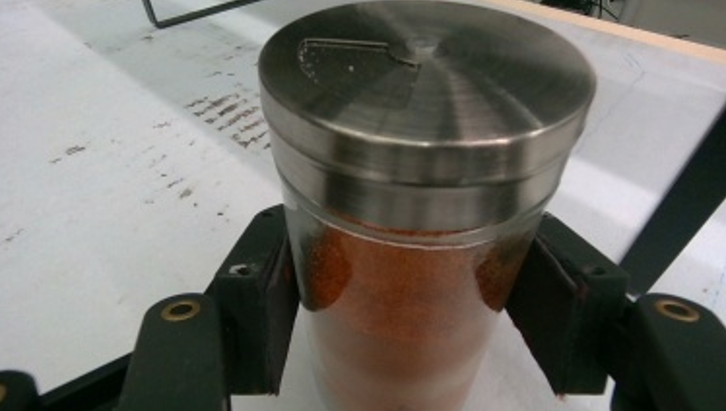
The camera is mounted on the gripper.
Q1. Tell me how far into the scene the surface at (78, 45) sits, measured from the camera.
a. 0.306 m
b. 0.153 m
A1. a

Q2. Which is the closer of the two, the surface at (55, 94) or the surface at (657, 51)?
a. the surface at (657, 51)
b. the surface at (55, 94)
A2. b

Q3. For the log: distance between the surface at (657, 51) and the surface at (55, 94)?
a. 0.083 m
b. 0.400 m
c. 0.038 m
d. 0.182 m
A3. b

